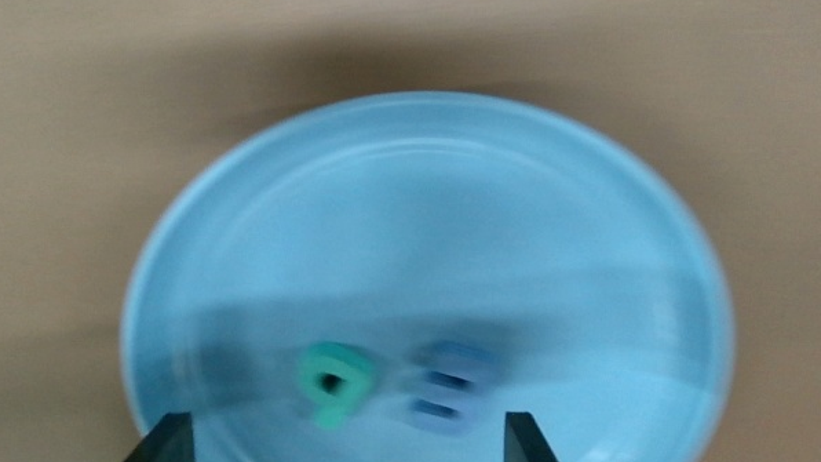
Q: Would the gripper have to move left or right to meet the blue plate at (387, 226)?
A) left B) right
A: B
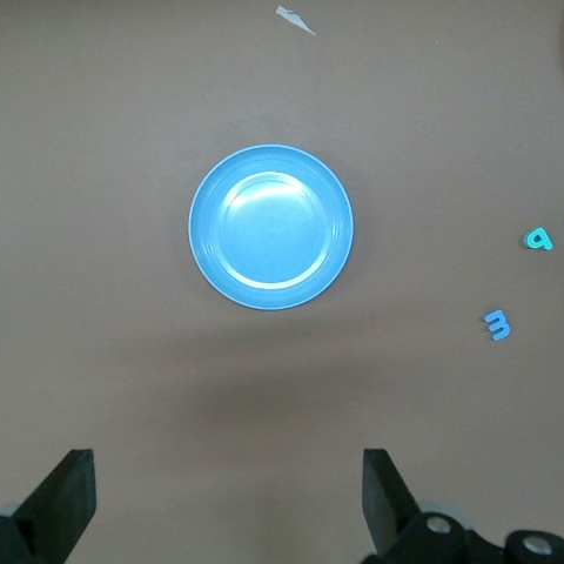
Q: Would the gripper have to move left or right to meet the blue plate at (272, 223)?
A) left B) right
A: B
